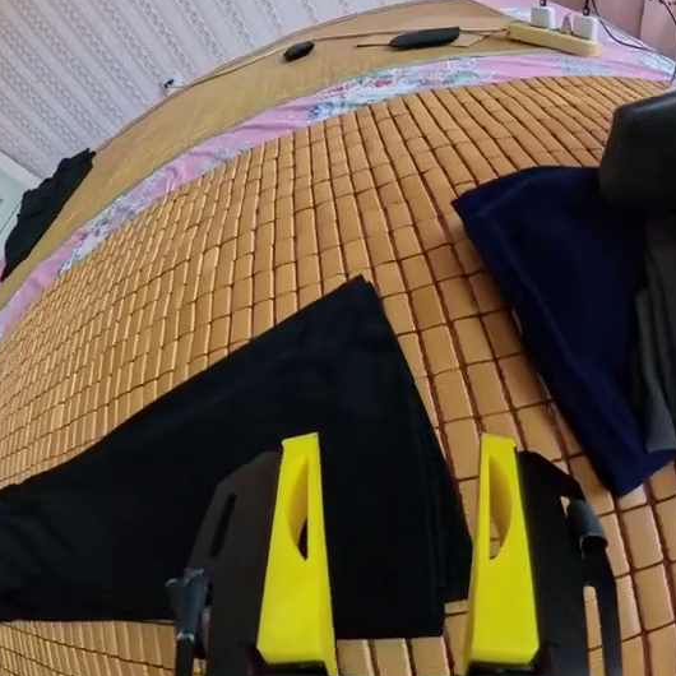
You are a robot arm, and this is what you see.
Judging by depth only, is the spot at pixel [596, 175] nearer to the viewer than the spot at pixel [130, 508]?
yes
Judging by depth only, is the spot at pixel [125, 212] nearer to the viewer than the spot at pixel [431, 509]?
no
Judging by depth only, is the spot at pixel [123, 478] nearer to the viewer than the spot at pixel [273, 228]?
yes
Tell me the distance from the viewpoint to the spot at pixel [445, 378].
approximately 23.8 centimetres
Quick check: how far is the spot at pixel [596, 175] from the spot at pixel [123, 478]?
approximately 48.8 centimetres
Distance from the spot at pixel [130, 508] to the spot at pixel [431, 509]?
approximately 27.8 centimetres
